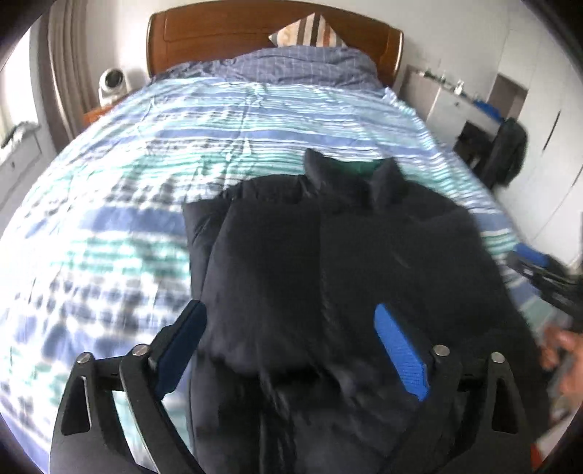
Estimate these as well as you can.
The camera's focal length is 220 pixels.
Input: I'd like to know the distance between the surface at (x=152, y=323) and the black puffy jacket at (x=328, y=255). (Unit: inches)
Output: Roughly 8.6 in in a straight line.
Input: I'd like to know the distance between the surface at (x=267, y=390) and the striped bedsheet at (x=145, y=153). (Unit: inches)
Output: Roughly 20.2 in in a straight line.
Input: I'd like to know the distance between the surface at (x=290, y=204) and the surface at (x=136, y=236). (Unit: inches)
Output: Roughly 9.1 in in a straight line.
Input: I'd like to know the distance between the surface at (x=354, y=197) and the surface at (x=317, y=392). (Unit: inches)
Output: Roughly 10.9 in in a straight line.
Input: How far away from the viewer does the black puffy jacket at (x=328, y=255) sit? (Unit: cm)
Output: It's about 26.1 cm away.
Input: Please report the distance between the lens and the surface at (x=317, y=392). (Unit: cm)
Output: Maybe 16.2 cm.
